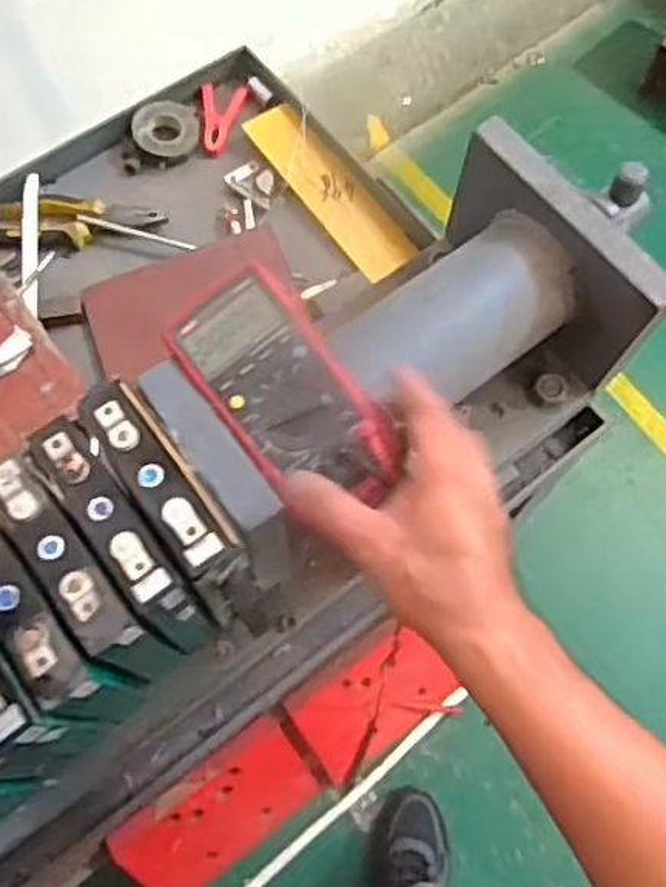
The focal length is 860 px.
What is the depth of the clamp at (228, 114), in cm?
101.8
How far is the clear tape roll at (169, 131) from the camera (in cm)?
99.8
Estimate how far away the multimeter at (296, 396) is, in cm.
54.9
